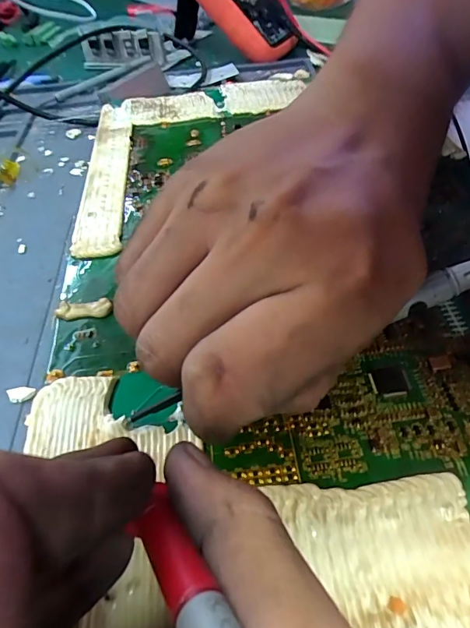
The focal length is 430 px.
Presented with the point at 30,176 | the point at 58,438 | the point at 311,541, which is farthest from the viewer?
the point at 30,176

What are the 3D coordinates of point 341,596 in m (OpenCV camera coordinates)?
(0.027, 0.071, 0.109)

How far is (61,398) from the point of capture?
152 mm

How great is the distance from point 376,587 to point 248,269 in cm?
8.7

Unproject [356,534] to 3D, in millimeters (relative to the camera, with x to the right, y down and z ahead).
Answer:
(33, 60, 118)

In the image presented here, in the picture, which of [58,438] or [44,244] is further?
[44,244]

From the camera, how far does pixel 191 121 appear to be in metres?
0.28

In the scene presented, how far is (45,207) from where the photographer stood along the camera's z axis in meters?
0.31

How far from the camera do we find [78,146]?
0.36 metres

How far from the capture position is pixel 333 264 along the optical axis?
99 mm

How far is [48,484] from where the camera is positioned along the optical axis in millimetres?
67

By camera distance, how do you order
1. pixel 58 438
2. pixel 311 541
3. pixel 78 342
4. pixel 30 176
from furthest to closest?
pixel 30 176
pixel 78 342
pixel 58 438
pixel 311 541

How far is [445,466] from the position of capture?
130 millimetres

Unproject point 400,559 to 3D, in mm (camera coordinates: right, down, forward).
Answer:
(43, 64, 114)

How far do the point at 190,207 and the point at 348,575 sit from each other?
0.341 feet

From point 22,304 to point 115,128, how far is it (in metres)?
0.13

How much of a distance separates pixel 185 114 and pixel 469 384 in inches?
9.41

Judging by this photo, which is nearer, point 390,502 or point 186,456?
point 186,456

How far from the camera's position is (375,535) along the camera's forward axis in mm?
118

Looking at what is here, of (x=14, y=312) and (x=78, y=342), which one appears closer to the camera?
(x=78, y=342)

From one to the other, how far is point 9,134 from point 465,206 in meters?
0.37

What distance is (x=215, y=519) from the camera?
3.32 inches

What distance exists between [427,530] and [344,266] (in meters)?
0.08
